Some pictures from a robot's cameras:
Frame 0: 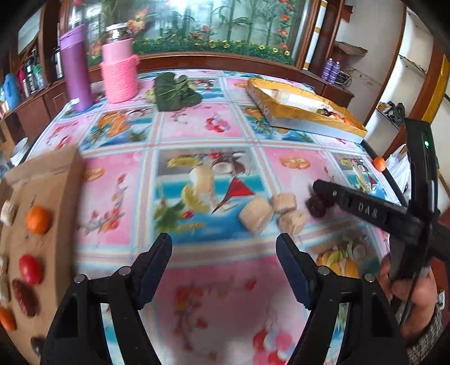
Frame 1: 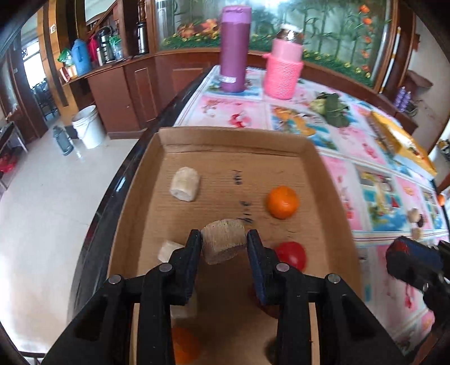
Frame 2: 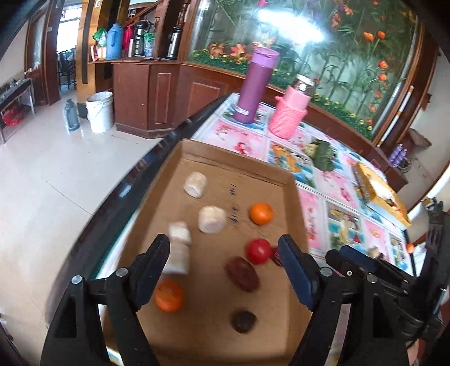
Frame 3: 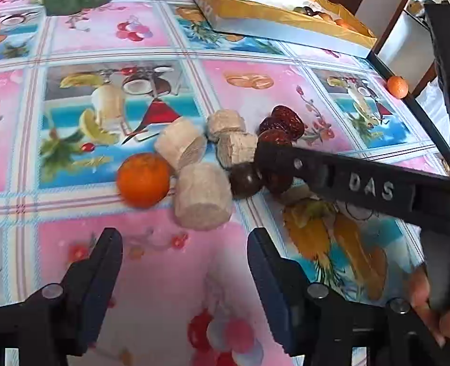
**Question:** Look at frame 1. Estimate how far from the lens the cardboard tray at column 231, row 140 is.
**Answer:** Roughly 21.5cm from the viewpoint.

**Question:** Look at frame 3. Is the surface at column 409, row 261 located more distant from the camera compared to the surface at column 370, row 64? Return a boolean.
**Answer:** False

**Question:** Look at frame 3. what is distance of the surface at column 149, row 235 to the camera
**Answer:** I'd say 16.0cm.

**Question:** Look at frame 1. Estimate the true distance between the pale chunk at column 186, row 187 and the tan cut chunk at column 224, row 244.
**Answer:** I'd say 7.7cm.

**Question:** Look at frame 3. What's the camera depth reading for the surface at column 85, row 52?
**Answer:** It's about 23.0cm away.

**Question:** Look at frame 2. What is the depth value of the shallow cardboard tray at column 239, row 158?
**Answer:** The depth is 28.6cm.

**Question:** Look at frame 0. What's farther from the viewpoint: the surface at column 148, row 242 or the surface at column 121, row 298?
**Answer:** The surface at column 148, row 242, I'd say.

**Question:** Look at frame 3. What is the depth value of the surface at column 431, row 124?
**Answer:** 36.0cm from the camera.

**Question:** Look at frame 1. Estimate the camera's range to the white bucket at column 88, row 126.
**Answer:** Looks like 116.8cm.

